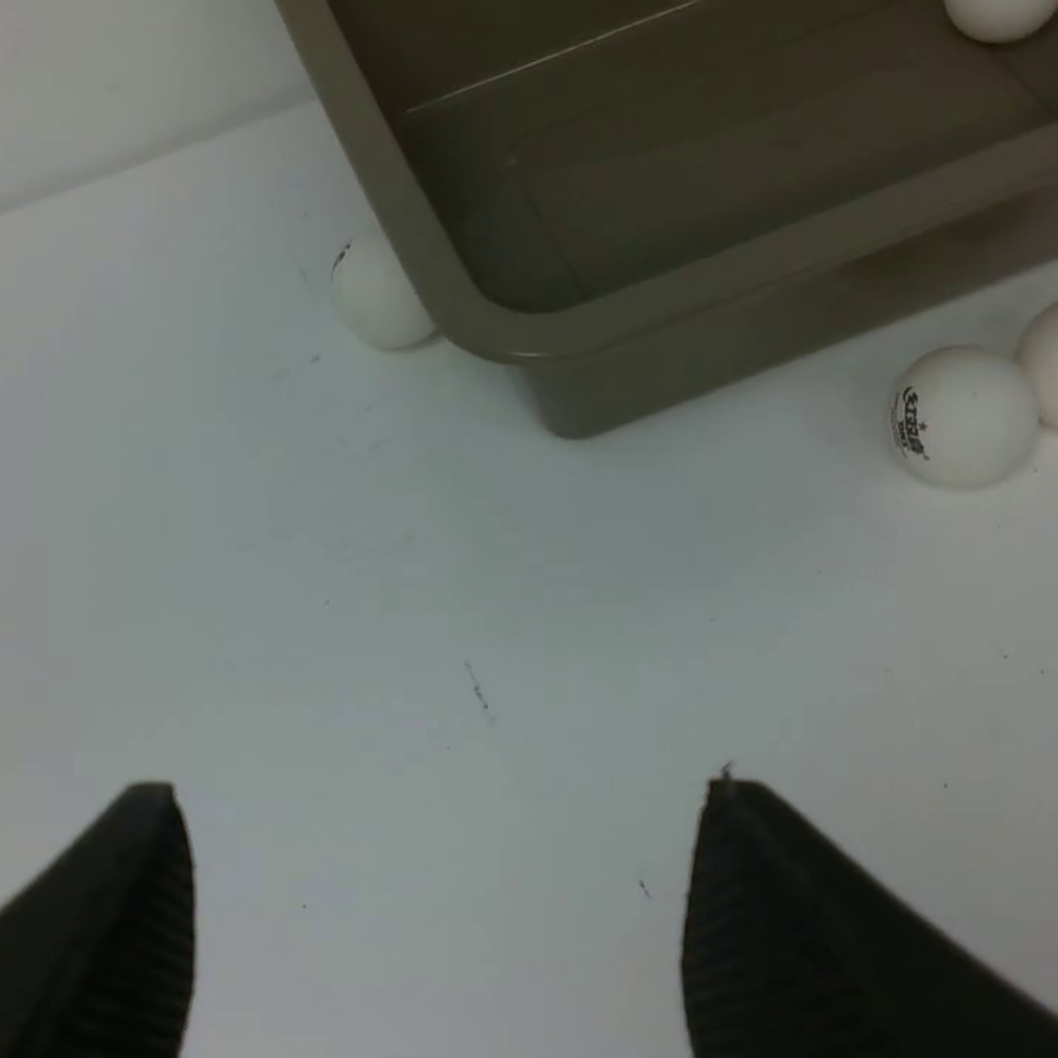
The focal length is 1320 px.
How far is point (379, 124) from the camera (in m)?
0.374
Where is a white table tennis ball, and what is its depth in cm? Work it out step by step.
Position in the image: (961, 398)
Opposite edges: (964, 347), (964, 487)
Size in pixels = 487 - 347 = 140 px
Real size ≈ 4.0 cm
Distance from the camera = focal length · real size / size in pixels = 1320 · 4.0 / 140 = 37.7 cm
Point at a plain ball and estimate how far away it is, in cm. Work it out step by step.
Position in the image: (379, 306)
Opposite edges: (347, 246), (401, 347)
Size in pixels = √((401 - 347)² + (347 - 246)²) = 115 px
Real size ≈ 3.7 cm
Distance from the camera = focal length · real size / size in pixels = 1320 · 3.7 / 115 = 42.5 cm
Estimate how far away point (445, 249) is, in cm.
35.0
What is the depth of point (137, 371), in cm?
46.6
